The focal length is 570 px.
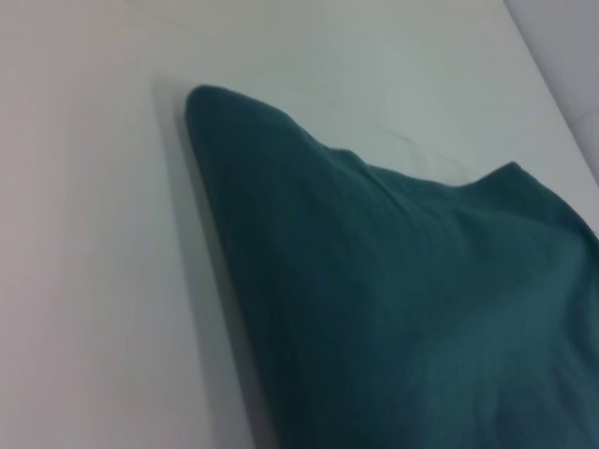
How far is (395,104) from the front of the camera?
430 millimetres

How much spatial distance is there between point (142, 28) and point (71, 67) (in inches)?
2.15

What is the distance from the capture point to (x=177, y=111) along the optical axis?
0.841ft

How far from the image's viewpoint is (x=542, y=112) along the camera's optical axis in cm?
73.3

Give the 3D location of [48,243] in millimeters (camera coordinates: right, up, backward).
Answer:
(-78, -5, -183)

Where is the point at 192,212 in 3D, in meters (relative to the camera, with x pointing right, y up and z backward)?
(-0.041, 0.006, -0.232)

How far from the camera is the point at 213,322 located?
213 mm

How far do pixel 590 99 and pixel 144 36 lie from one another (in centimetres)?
71.4

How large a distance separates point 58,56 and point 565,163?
2.059 feet

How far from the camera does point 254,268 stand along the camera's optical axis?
0.223 metres

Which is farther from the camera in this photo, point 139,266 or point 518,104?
point 518,104

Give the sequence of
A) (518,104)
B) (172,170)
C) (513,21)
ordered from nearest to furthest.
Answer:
(172,170) < (518,104) < (513,21)

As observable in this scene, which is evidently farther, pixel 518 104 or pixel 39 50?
pixel 518 104

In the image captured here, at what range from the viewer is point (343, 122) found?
35.9 centimetres

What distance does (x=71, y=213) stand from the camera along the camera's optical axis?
19.4 centimetres

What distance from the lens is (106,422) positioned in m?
0.168

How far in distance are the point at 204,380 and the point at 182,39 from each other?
173mm

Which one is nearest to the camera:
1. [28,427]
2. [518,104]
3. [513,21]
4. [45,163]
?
[28,427]

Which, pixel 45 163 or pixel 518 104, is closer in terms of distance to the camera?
pixel 45 163

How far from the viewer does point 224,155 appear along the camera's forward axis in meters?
0.242

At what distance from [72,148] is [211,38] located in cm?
12.6

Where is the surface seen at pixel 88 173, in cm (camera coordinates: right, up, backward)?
(-7.4, 2.0, -20.7)
